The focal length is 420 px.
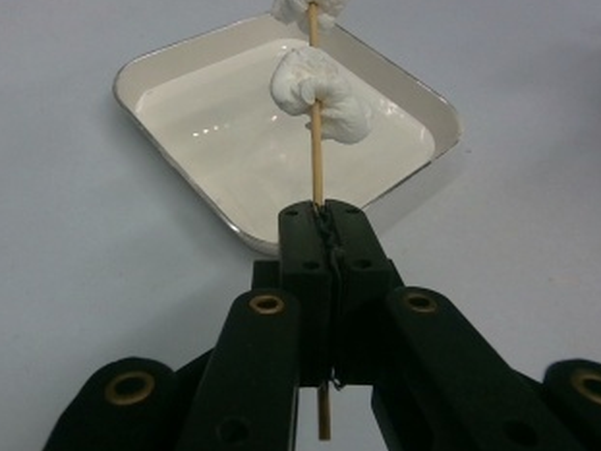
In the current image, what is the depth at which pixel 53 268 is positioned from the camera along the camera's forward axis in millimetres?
172

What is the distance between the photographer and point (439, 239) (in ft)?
0.69

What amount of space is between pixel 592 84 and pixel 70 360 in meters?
0.37

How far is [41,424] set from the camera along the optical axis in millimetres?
139

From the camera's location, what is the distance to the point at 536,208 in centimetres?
23.1

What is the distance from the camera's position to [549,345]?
0.609 feet

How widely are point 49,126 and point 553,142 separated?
0.967 feet

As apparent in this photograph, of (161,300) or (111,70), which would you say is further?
(111,70)

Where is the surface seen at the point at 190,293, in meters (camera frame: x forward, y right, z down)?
(0.175, -0.047, 0.028)

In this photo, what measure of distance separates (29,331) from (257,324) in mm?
135

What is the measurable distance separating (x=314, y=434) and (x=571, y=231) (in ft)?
0.56

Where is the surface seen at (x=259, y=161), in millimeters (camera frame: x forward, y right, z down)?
(220, -22, -34)

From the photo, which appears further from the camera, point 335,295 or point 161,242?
point 161,242

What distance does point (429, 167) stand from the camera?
9.35 inches

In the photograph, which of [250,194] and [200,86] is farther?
[200,86]

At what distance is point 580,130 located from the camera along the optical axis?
276 millimetres

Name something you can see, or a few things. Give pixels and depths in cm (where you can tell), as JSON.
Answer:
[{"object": "thin wooden skewer", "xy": [315, 171]}, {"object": "white square tray", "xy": [207, 136], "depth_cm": 22.5}]

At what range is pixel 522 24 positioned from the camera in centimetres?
34.7
